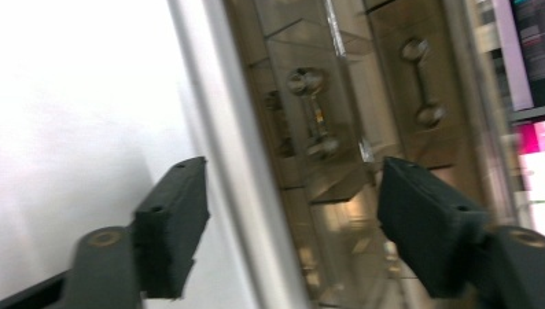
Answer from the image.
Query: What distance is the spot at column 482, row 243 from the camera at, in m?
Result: Maybe 0.067m.
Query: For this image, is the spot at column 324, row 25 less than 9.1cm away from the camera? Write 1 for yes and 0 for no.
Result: 0
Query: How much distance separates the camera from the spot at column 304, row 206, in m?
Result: Around 0.163m.
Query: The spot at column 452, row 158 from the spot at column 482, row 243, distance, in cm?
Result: I get 6.2cm.
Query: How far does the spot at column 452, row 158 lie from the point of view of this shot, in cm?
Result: 12.1cm, roughly.
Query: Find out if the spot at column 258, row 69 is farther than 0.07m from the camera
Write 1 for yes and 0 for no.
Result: 1
